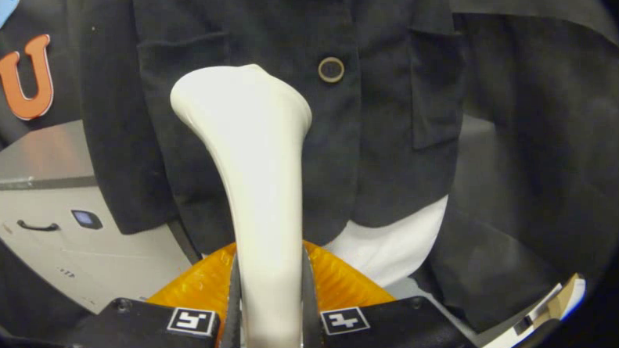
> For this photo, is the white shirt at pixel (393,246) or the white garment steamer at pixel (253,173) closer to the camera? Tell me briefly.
The white garment steamer.
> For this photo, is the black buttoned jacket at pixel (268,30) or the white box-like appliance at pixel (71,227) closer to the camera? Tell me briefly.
The black buttoned jacket.
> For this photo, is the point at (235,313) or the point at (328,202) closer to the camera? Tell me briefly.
The point at (235,313).
